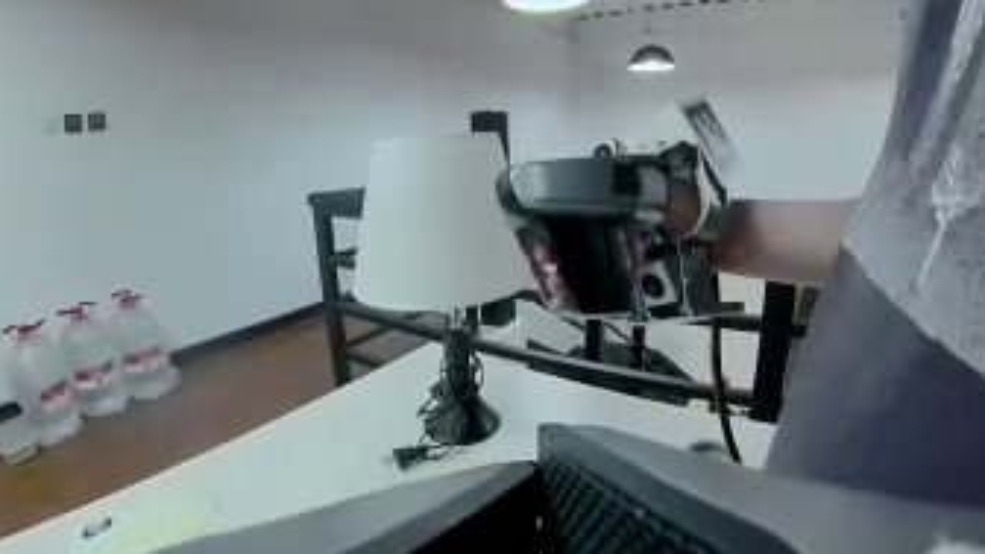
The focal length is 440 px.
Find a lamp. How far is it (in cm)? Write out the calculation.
Location: (441, 250)
Edges: (356, 290), (517, 290)
Size in the image = 517 - 356 = 161 px
True size: about 16.8 cm
Distance from the camera = focal length * true size / size in the image = 440 * 16.8 / 161 = 45.9 cm
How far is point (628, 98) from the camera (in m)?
4.78
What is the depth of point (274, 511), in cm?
36.8
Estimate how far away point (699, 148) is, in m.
0.28
